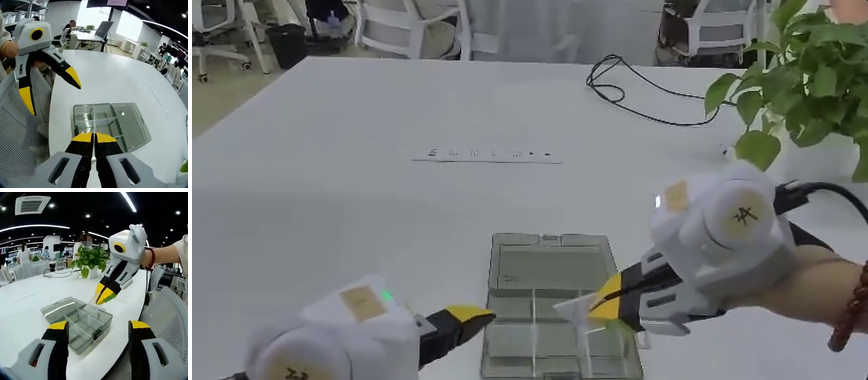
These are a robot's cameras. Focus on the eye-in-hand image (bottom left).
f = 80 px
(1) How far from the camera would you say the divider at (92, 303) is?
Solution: The divider at (92, 303) sits about 7.8 inches away.
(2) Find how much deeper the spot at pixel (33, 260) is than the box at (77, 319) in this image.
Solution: 84.7 inches, approximately.
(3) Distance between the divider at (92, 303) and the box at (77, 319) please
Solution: Somewhere around 5.2 inches.
